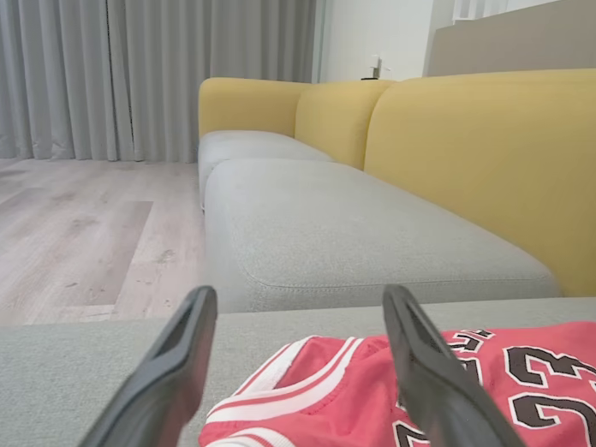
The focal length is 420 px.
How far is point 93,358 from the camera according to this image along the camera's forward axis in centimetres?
32.3

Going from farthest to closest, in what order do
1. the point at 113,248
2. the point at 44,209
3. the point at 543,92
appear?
the point at 44,209
the point at 113,248
the point at 543,92

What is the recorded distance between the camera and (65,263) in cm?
140.8

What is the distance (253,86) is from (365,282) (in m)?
2.352

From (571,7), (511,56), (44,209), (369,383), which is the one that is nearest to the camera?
(369,383)

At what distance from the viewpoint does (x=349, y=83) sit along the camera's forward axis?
6.469 feet

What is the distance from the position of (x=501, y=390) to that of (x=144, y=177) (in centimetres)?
284.2

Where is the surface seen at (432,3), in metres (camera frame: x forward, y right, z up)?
(1.785, 0.547, 0.892)

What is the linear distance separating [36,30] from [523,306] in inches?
144.44

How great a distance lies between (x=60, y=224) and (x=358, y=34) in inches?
76.20

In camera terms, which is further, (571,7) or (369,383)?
(571,7)

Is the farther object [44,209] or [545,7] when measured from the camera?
[44,209]

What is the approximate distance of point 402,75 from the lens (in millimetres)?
2023

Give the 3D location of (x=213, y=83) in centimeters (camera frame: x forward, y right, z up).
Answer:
(272.4, -52.7, 87.2)

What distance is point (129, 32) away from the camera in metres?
3.227

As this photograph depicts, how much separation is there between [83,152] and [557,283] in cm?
346.8

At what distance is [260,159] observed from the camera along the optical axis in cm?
150.5

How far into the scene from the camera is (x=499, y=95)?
0.964 metres

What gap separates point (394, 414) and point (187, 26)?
3.569m

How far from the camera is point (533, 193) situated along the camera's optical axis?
32.23 inches

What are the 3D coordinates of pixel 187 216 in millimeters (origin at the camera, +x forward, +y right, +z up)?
(2023, -526, 32)

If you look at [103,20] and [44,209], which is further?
[103,20]

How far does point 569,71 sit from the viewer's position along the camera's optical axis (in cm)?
85.5
